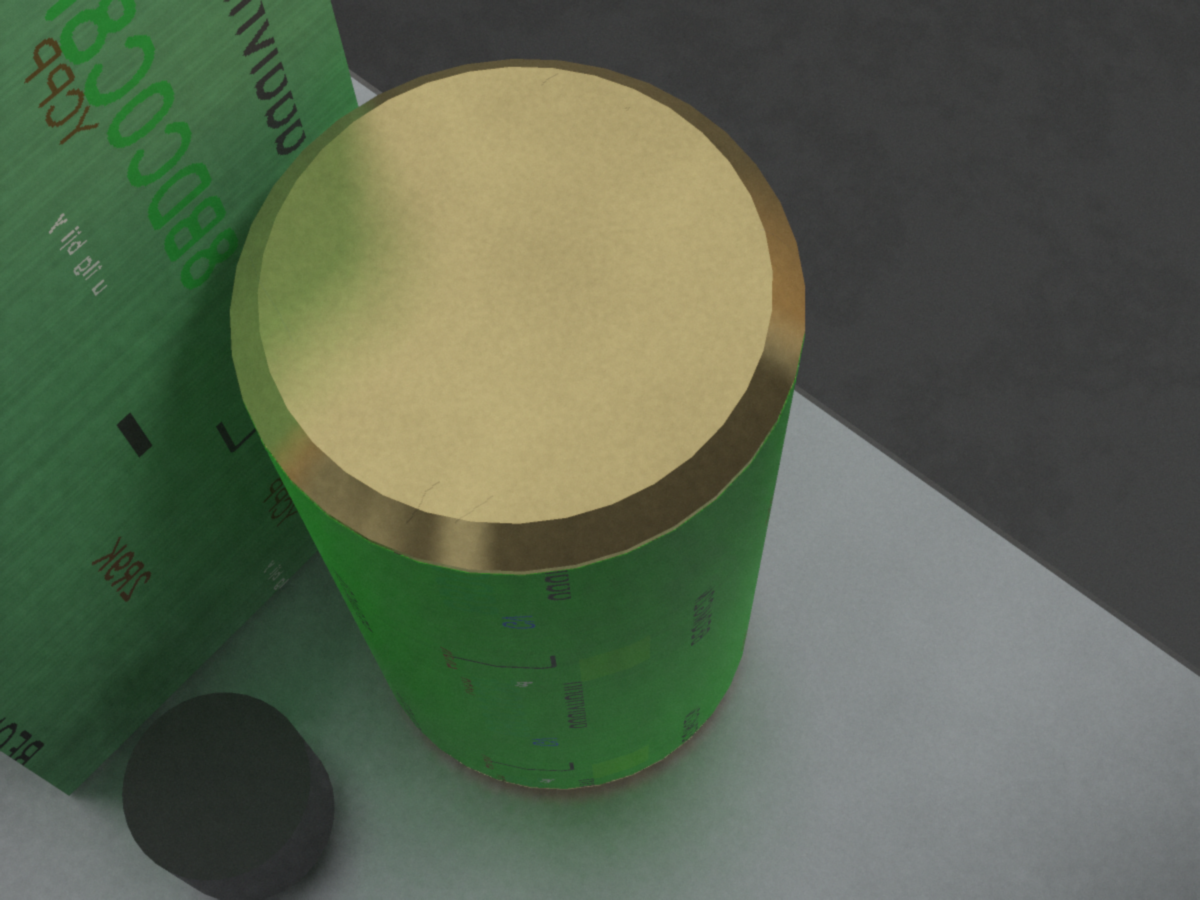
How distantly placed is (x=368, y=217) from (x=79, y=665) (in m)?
0.105

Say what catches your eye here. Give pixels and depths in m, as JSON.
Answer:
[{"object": "cylinder", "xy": [228, 797], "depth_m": 0.271}]

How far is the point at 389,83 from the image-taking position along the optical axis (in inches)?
44.03

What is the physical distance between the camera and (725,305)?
191mm

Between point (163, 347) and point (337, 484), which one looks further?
point (163, 347)

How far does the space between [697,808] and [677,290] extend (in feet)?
0.416

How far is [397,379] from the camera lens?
189 mm

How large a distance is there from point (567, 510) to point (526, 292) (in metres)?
0.027

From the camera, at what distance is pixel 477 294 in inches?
7.58

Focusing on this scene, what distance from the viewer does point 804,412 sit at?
12.57 inches

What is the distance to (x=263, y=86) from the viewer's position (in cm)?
20.4

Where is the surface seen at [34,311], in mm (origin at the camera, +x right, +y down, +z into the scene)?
(-65, -16, 197)

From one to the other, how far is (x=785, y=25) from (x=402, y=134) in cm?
97.0

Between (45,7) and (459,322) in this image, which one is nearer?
(45,7)

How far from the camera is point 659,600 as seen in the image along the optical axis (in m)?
0.207

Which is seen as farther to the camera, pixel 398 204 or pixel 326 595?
pixel 326 595

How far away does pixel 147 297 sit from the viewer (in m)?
0.213

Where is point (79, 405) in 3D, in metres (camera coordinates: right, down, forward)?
(-0.066, -0.006, 0.217)
